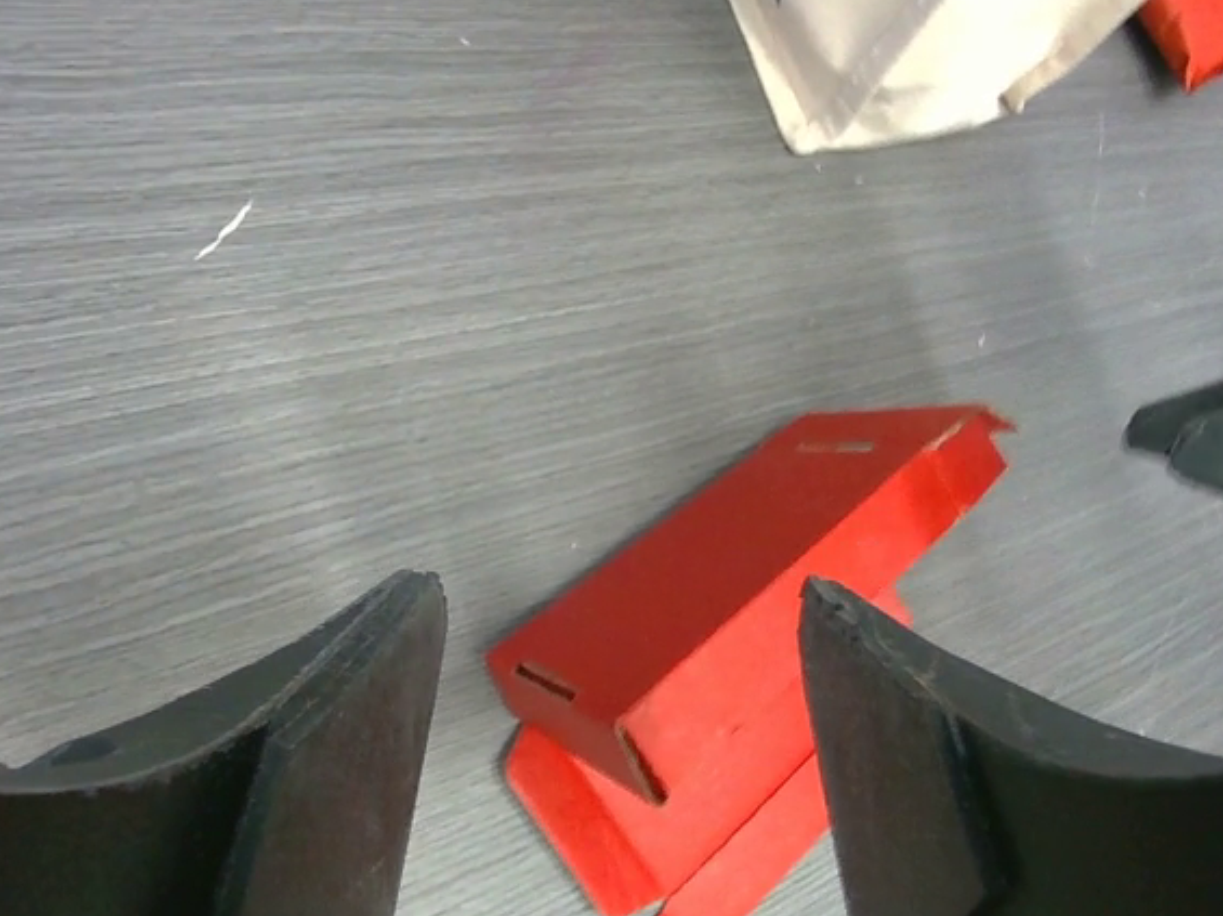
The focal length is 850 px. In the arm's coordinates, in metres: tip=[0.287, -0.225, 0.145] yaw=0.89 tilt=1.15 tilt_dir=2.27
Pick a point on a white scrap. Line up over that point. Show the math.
White scrap: at (239, 215)
Going straight down, the gripper lands at: (454, 637)
Error right in the image ≈ -0.075 m
Error up in the image ≈ 0.126 m
Image right, in the arm's axes = (cos(yaw), sin(yaw)) = (cos(0.89), sin(0.89)) = (0.629, 0.777)
Image up, in the arm's axes = (-sin(yaw), cos(yaw)) = (-0.777, 0.629)
Move = error right · image right + error up · image up = -0.075 · (0.629, 0.777) + 0.126 · (-0.777, 0.629) = (-0.145, 0.021) m
Target = tip + move = (0.287, -0.225) + (-0.145, 0.021) = (0.142, -0.204) m
Distance to move = √((-0.145)² + 0.021²) = 0.147 m
Already lined up (within 0.02 m)? 0.147 ≥ 0.02, so no
